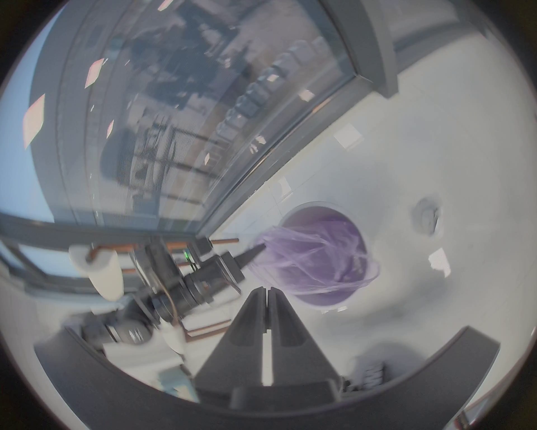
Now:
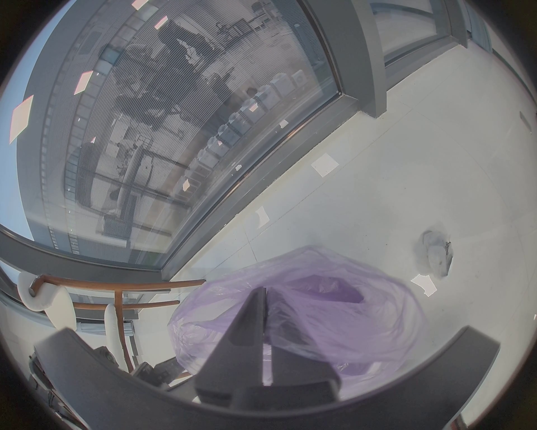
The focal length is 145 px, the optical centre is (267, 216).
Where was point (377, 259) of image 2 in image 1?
[380, 218]
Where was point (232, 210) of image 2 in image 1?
[262, 178]
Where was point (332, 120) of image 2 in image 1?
[347, 100]
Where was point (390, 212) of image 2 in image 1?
[393, 181]
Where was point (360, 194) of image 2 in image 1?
[369, 165]
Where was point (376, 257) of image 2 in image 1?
[379, 216]
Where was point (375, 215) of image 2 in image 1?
[380, 182]
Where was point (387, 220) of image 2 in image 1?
[390, 188]
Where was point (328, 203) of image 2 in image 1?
[342, 171]
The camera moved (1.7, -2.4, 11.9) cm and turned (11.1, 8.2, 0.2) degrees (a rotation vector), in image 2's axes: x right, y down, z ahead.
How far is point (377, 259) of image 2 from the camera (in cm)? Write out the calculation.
In image 1: (380, 218)
Lens distortion: too large to triangulate
Estimated depth ≈ 30.9 cm
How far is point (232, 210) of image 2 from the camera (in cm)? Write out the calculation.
In image 1: (262, 178)
Lens distortion: small
With the camera's turn undone = (262, 178) rotated by (-11.1, -8.2, -0.2) degrees = (241, 207)
Disparity in x = 241 - 232 = 9 px, too small to triangulate
Estimated depth ≈ 58.0 cm
